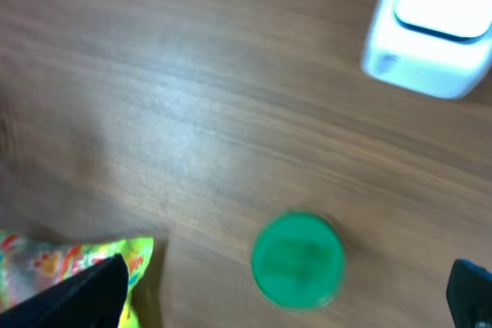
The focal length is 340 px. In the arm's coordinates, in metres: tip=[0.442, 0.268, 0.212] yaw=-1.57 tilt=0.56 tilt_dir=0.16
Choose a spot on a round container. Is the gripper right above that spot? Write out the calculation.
Round container: pixel (297, 255)
Where the gripper would land: (308, 226)
Error right in the picture ≈ -0.007 m
Error up in the picture ≈ -0.020 m
Picture right, in the arm's axes = (cos(yaw), sin(yaw)) = (cos(-1.57), sin(-1.57)) = (0.001, -1.000)
Picture up, in the arm's axes = (-sin(yaw), cos(yaw)) = (1.000, 0.001)
Move = error right × picture right + error up × picture up = -0.007 × (0.001, -1.000) + (-0.020) × (1.000, 0.001) = (-0.020, 0.007) m
Goal = tip + move = (0.442, 0.268) + (-0.020, 0.007) = (0.422, 0.275) m
Length of the move = √((-0.020)² + 0.007²) = 0.021 m
Lined up (within 0.02 m)? 0.021 ≥ 0.02, so no
